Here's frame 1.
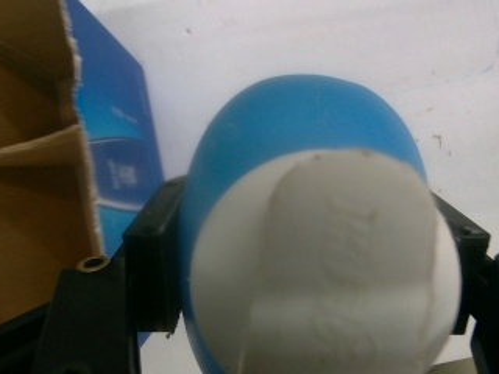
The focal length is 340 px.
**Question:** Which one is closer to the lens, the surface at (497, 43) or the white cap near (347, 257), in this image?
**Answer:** the white cap near (347, 257)

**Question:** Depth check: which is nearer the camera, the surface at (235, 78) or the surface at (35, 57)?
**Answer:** the surface at (35, 57)

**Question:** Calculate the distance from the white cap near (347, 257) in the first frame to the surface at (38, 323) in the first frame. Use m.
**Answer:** 0.064 m

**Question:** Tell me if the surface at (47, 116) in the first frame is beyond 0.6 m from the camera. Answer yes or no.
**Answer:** no

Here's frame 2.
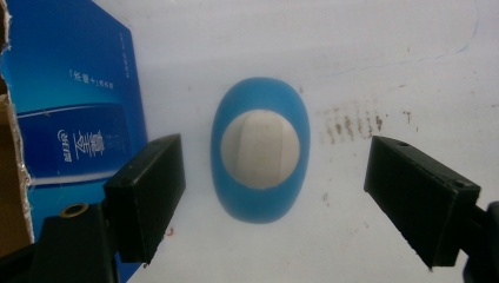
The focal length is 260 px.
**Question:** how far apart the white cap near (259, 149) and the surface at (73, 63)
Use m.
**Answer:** 0.170 m

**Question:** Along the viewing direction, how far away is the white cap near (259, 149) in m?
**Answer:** 0.098 m

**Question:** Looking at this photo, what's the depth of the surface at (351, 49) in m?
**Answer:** 0.281 m

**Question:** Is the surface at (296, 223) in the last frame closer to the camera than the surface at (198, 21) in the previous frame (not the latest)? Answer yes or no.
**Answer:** yes

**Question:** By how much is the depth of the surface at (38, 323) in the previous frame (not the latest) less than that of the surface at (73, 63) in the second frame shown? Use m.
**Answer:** 0.114 m

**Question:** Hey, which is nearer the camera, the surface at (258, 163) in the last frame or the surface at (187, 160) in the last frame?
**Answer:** the surface at (258, 163) in the last frame

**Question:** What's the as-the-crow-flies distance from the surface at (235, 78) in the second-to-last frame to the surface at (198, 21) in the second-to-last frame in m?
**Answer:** 0.074 m

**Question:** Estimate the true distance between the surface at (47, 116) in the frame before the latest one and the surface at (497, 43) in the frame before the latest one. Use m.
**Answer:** 0.474 m

